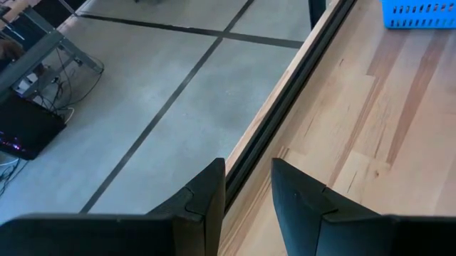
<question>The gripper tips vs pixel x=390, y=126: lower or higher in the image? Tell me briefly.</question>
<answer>The gripper tips are lower in the image.</answer>
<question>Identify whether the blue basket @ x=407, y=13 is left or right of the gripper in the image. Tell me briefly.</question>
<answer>Hmm, right.</answer>
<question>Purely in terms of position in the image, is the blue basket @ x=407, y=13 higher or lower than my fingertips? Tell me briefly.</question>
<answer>In the image, the blue basket @ x=407, y=13 appears higher than the fingertips.</answer>
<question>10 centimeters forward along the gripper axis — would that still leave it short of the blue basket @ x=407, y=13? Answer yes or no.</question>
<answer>Yes</answer>
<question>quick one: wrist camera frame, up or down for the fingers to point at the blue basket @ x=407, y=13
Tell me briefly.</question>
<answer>Go up.</answer>
